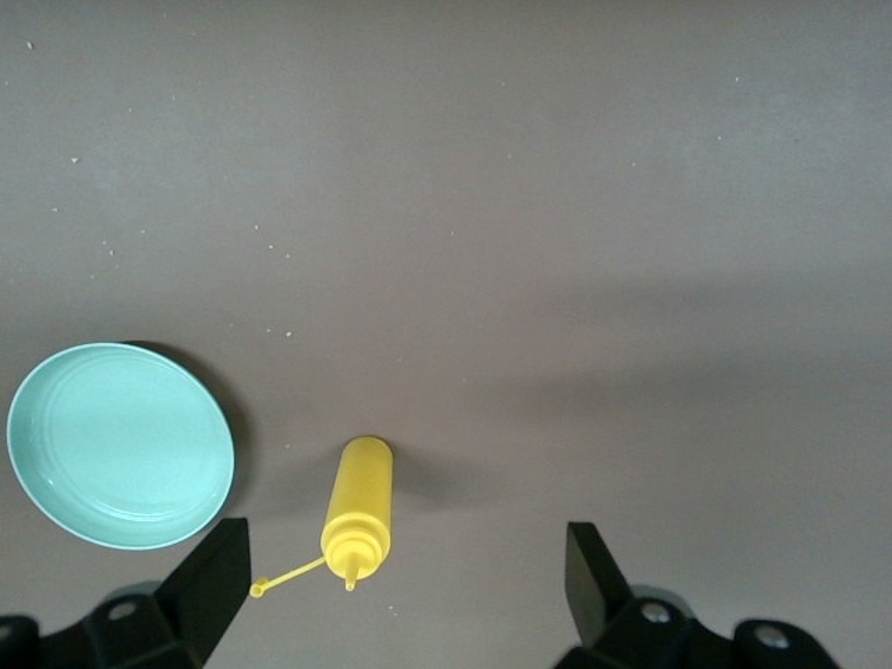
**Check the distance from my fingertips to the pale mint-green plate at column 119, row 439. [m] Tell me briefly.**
The fingertips are 0.446 meters from the pale mint-green plate.

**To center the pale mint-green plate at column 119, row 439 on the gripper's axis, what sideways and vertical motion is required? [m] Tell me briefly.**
The gripper should go 0.292 meters left and 0.074 meters down.

